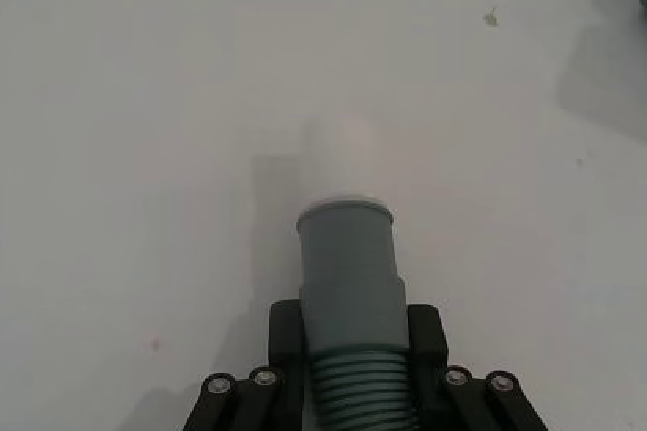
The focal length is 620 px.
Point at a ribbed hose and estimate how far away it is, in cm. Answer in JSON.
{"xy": [364, 408], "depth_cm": 13.3}
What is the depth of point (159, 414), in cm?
14.9
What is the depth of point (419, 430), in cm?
13.7
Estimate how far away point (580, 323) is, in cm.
16.8
